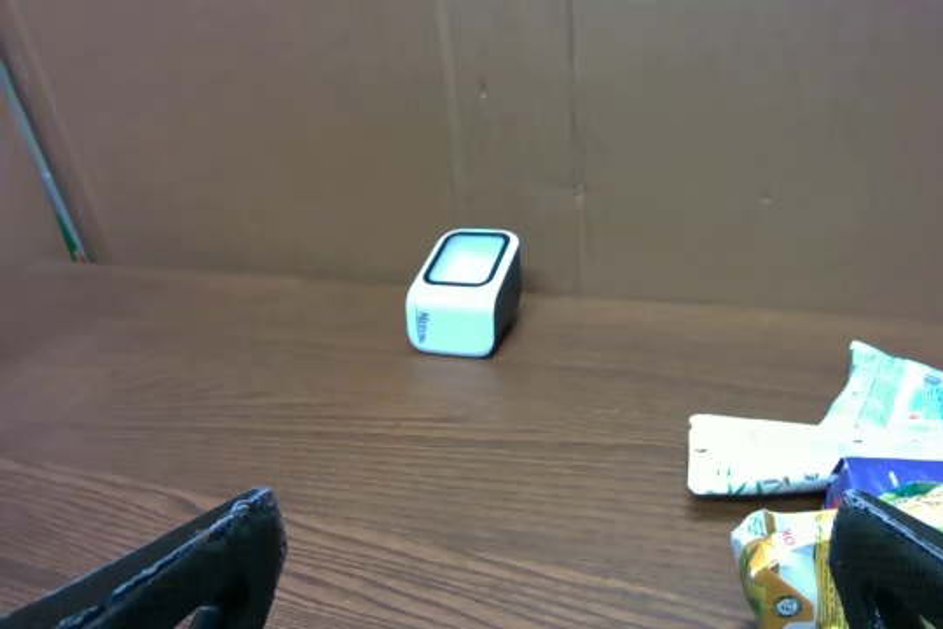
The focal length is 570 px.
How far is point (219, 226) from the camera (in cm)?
79.4
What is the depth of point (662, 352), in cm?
53.1
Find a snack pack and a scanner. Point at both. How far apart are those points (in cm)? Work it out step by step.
Snack pack: at (795, 563), depth ~ 21.8 cm
Scanner: at (465, 292), depth ~ 52.5 cm
Offset across the image ~ 21.0 cm
Depth offset = 52.5 - 21.8 = 30.7 cm
Total distance = sqrt(offset across the image**2 + depth offset**2) = sqrt(21.0**2 + 30.7**2) = 37.2 cm
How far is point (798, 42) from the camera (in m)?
0.50
